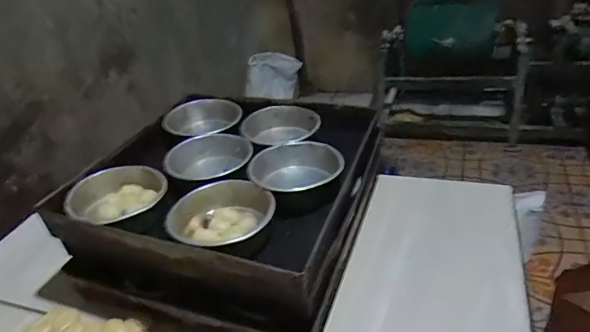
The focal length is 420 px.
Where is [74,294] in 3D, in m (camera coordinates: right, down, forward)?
(-0.364, 0.212, 0.701)

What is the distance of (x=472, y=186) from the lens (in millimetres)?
897

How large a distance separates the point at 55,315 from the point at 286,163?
1.531 feet

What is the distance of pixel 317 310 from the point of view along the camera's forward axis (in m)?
0.565

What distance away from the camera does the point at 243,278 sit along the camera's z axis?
55.1 cm

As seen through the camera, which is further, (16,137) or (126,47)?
(126,47)

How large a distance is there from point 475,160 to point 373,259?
208.0 centimetres

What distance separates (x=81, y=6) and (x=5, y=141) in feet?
1.810

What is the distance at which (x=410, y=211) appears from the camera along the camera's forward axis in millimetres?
979

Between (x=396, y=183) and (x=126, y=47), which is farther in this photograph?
(x=126, y=47)

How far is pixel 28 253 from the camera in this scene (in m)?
0.849

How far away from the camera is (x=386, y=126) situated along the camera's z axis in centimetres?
277.1

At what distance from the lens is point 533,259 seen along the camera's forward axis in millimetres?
1821

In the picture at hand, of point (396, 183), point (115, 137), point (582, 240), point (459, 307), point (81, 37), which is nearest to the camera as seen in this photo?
point (459, 307)

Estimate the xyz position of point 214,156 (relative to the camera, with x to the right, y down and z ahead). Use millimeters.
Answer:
(-155, -18, 817)

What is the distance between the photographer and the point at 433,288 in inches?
27.27

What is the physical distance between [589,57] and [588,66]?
5.0 centimetres

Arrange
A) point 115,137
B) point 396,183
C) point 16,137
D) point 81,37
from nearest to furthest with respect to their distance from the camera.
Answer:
point 396,183, point 16,137, point 81,37, point 115,137

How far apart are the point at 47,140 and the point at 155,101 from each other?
0.549 metres

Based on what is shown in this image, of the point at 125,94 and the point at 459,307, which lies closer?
the point at 459,307

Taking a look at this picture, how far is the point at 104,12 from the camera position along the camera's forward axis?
61.60 inches

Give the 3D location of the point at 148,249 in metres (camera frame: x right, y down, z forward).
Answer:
(-0.206, 0.117, 0.597)

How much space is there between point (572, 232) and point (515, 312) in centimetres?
156.6
